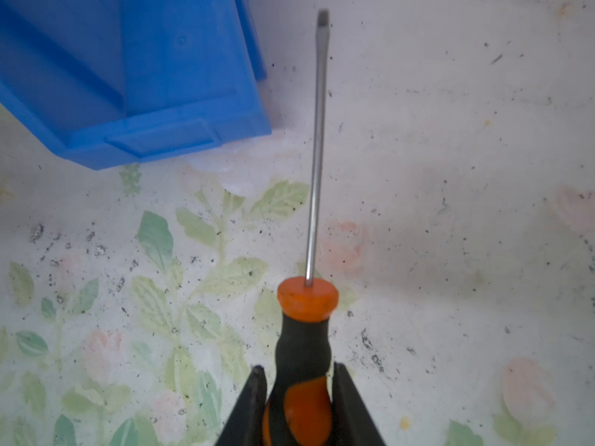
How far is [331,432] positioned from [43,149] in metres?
0.34

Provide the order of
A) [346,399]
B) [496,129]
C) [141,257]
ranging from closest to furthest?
[346,399] → [496,129] → [141,257]

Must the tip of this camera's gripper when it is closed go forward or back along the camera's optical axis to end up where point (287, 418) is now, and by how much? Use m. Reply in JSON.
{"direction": "back", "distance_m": 0.022}

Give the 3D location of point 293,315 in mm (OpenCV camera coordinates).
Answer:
(-1, 29, 81)

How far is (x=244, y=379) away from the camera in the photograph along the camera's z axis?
19.8cm

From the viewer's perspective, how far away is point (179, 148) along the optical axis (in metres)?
0.20

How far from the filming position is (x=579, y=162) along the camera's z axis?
0.602ft

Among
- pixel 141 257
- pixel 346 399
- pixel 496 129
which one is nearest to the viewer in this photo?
pixel 346 399

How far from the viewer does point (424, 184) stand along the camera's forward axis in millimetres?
197

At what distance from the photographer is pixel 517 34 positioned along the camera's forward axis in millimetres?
201

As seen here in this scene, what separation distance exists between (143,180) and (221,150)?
7.8 centimetres

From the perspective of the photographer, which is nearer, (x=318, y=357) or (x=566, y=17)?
(x=318, y=357)

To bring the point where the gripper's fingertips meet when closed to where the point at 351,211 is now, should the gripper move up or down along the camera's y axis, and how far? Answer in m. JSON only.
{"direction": "up", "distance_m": 0.061}

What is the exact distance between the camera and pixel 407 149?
0.662ft

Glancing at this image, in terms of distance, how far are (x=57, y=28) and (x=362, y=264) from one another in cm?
27.2

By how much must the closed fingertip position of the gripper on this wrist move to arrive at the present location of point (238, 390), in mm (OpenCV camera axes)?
(-47, 73, 106)

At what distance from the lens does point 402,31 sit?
21.4cm

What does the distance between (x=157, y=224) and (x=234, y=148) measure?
0.307 feet

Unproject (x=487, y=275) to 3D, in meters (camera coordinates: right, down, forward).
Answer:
(0.141, 0.036, 0.183)

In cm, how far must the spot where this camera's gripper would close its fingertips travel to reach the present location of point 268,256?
12.0

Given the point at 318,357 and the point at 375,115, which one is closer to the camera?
the point at 318,357

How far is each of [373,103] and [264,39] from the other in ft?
0.37

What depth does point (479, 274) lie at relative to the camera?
0.18m

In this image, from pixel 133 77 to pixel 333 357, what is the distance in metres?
0.30

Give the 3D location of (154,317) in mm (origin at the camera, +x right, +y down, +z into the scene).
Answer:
(-124, 77, 215)

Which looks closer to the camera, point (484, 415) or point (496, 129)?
point (484, 415)

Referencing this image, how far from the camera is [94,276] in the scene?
8.96 inches
